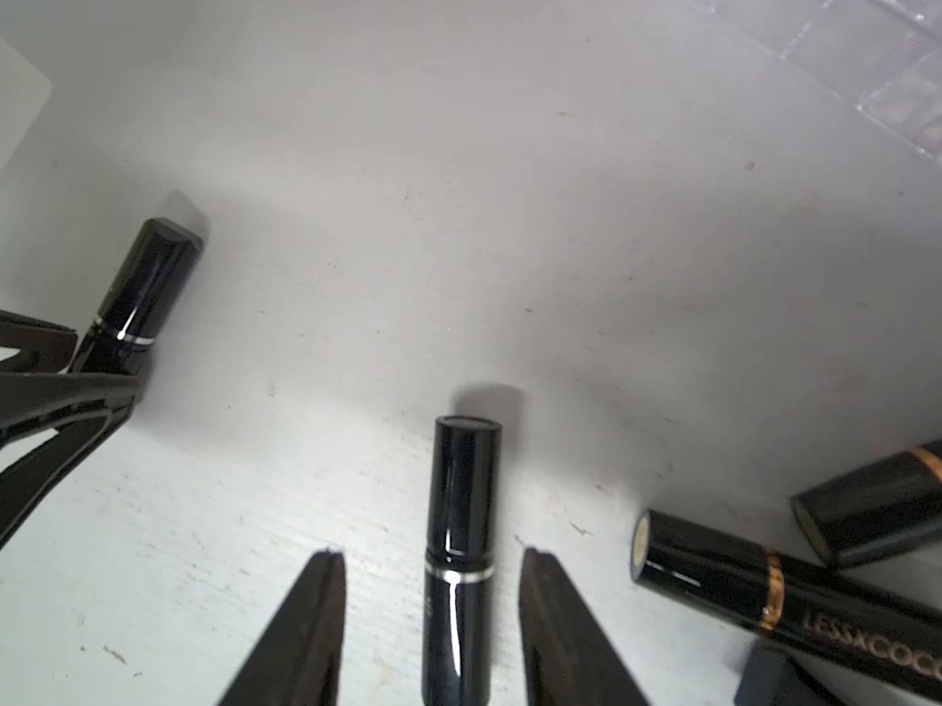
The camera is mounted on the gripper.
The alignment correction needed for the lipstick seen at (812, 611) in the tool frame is 9.4 cm to the right and 3.6 cm down.
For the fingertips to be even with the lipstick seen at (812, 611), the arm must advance 1.9 cm.
